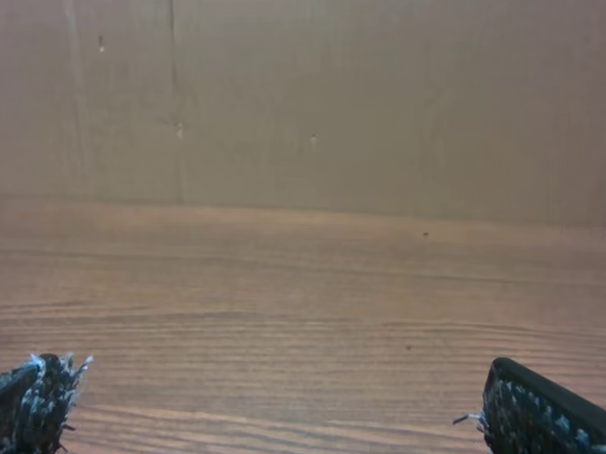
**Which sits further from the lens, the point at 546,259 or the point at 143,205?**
the point at 143,205

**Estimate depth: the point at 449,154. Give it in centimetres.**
roughly 60.0cm

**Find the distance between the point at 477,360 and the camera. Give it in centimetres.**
roughly 36.7cm

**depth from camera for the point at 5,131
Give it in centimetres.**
roughly 59.0cm

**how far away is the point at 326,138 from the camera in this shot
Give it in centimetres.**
roughly 59.1cm

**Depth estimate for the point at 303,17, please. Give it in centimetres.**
roughly 52.3cm

